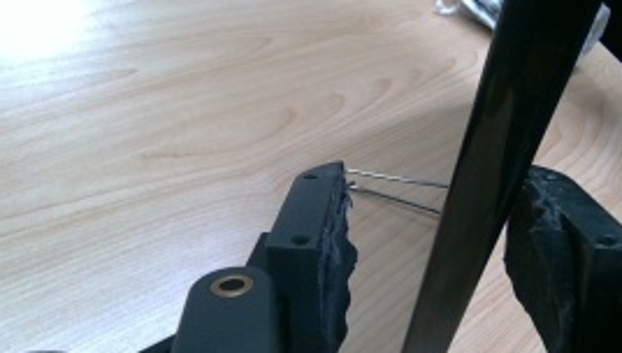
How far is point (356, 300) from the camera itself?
0.263 meters

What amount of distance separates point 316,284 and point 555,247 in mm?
40

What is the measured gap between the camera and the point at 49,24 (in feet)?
1.019

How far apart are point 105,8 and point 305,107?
13.5 cm

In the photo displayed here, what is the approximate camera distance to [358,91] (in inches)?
14.18

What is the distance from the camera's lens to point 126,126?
0.936 feet

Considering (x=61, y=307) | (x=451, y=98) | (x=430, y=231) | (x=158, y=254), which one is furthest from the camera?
(x=451, y=98)

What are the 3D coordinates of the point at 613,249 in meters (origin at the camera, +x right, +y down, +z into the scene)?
(0.045, 0.011, 0.069)

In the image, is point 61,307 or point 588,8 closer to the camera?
point 588,8

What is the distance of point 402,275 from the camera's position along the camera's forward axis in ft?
0.923

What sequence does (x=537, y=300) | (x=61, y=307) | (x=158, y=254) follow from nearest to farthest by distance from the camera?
(x=537, y=300) → (x=61, y=307) → (x=158, y=254)

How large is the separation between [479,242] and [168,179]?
0.208 meters

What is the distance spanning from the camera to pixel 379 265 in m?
0.280

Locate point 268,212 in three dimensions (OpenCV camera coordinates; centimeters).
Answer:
(-2.2, 2.0, 27.9)

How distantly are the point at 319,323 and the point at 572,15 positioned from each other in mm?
59

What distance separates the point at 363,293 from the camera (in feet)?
0.876

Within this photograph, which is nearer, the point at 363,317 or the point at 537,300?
the point at 537,300

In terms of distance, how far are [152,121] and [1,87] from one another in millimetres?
71

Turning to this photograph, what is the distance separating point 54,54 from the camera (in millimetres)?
299

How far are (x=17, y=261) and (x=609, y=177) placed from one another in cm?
41.5

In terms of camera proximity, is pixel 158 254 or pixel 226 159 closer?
pixel 158 254

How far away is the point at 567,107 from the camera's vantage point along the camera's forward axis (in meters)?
0.440

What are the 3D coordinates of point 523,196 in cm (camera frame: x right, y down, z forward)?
(4.0, 0.4, 9.2)
